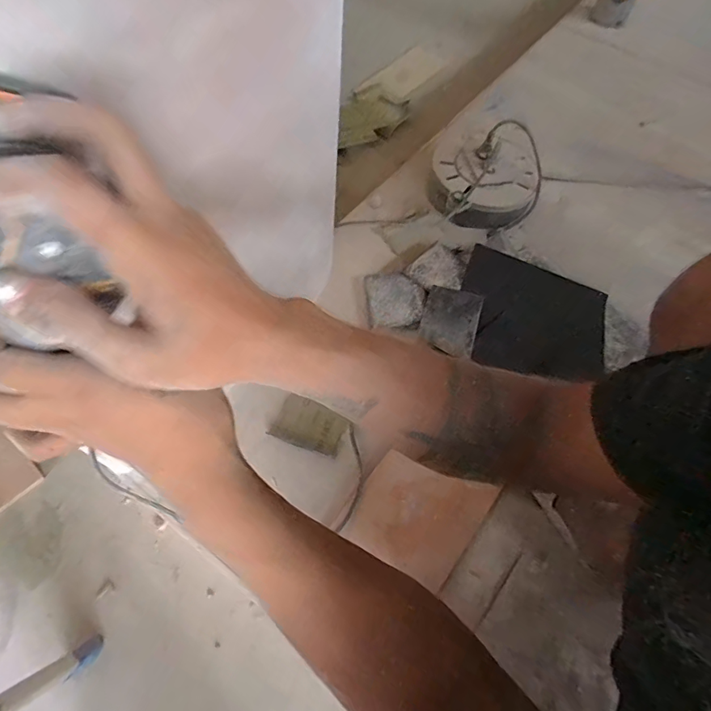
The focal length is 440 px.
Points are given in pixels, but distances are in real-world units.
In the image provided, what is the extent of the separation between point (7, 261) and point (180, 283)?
0.068 metres

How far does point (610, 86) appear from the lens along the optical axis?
112.5 centimetres

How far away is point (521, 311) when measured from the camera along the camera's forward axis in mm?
807

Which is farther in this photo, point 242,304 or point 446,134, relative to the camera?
point 446,134

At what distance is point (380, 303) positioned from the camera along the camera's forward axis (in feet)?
2.567

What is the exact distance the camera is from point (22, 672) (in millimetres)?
607

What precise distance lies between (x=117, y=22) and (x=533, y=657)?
0.754 m

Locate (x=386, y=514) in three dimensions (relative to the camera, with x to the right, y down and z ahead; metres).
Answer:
(0.045, 0.227, 0.627)

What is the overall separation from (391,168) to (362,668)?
122.1 centimetres

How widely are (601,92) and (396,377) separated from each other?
1233mm

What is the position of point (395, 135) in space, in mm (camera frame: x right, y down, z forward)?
(111, -611, 1219)

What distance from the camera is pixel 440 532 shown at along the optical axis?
0.626m

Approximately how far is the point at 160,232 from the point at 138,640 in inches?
26.94

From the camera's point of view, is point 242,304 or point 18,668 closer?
point 242,304

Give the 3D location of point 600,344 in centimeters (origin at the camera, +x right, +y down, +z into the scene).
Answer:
(44.1, -2.0, 79.0)

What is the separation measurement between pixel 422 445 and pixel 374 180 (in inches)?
42.60

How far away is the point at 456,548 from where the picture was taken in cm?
61.9

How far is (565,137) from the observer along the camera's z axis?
1.085 meters

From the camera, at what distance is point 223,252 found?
0.804 feet

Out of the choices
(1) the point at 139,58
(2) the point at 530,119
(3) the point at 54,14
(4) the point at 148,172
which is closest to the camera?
(4) the point at 148,172

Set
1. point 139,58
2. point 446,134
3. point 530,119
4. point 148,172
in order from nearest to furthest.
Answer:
point 148,172 < point 139,58 < point 446,134 < point 530,119

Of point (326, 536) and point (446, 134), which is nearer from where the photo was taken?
point (326, 536)

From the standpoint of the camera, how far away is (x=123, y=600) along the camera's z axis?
66.7 centimetres
